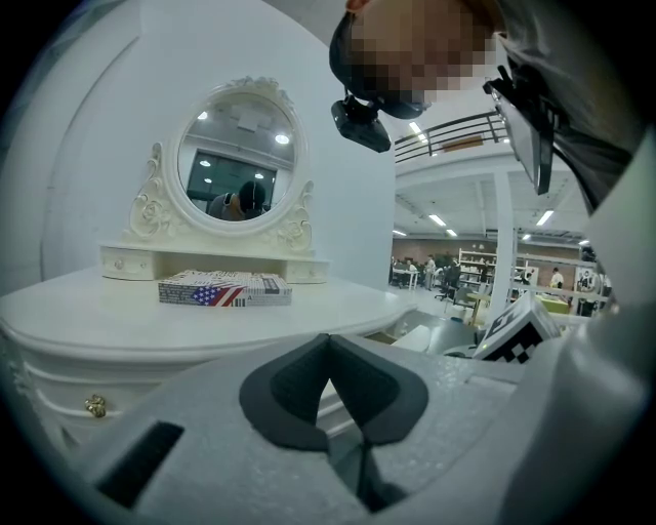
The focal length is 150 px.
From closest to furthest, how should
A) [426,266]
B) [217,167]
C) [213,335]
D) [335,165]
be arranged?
[213,335]
[217,167]
[335,165]
[426,266]

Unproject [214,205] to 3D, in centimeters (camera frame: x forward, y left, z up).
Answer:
(44.9, 39.4, 19.1)

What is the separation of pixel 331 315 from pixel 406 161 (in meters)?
4.010

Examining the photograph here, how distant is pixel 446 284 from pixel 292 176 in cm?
480.9

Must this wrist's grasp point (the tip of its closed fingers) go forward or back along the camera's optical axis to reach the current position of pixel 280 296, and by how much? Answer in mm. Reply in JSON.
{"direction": "forward", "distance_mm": 183}

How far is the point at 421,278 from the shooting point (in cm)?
507.5

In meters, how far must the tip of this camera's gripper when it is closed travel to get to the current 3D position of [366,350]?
0.032

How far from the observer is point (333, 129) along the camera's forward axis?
26.56 inches

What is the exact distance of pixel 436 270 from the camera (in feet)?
15.870

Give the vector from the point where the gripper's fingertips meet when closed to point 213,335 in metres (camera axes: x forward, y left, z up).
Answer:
(0.045, 0.151, -0.040)

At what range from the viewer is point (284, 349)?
0.275 ft

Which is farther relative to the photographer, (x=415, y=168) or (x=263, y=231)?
(x=415, y=168)

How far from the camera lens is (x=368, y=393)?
0.065 meters

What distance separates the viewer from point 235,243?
0.472 m

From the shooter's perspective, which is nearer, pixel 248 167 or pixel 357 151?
pixel 248 167

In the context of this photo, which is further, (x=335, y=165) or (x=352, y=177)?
(x=352, y=177)

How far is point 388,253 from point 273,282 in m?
0.947

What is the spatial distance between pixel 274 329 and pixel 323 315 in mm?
100

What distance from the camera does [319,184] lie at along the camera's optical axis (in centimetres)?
65.9

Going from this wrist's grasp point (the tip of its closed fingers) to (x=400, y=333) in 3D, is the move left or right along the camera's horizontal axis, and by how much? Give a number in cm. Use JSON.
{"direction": "right", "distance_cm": 20.4}

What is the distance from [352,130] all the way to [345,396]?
0.874 feet

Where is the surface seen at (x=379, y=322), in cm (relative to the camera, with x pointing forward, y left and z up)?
(27.4, -9.7, -11.8)

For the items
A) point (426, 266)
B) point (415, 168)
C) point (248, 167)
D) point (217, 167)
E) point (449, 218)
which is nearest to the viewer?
point (217, 167)

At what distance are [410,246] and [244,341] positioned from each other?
5.866m

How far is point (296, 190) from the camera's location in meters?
0.584

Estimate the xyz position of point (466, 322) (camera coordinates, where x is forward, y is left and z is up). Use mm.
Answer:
(2061, -2414, -1083)

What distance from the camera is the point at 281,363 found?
6.8cm
